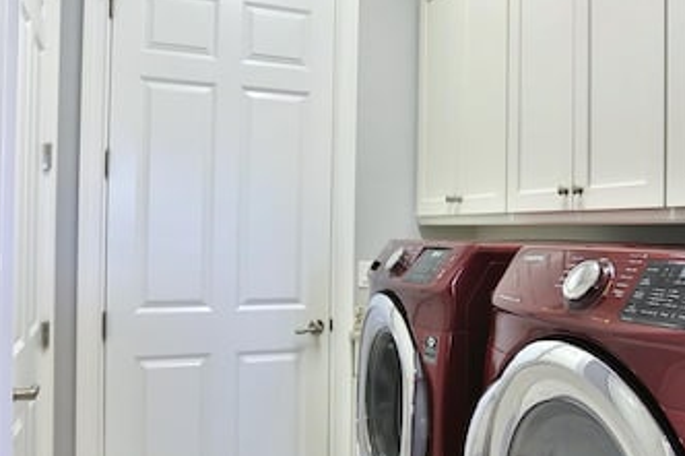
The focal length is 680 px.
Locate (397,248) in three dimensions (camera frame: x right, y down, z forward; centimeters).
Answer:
(17, 6, 199)

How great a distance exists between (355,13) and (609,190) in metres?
1.42

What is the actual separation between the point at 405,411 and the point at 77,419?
1313 mm

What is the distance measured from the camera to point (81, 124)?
7.93ft

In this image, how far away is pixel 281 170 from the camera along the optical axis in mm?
2635

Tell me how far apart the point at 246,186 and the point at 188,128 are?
11.5 inches

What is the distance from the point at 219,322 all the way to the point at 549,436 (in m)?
1.59

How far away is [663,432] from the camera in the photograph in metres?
0.94

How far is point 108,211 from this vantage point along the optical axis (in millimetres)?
2451

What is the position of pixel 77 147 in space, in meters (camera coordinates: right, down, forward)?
(-0.90, -0.28, 2.42)

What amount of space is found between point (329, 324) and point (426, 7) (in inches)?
52.8

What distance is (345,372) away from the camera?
8.85 feet

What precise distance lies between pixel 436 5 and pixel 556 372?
190 centimetres

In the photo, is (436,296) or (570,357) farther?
(436,296)

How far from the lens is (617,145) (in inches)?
65.7

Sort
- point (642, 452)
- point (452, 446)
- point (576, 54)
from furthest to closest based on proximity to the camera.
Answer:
point (576, 54), point (452, 446), point (642, 452)

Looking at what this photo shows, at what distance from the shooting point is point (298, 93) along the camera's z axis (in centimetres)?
266

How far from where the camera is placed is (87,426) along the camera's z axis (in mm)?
2424

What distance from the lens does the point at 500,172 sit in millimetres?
2185

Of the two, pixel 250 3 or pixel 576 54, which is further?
pixel 250 3

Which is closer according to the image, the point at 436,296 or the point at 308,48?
the point at 436,296

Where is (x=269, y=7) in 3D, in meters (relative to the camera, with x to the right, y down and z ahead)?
(-0.27, -0.84, 2.62)

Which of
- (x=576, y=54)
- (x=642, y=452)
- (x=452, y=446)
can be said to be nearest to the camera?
(x=642, y=452)
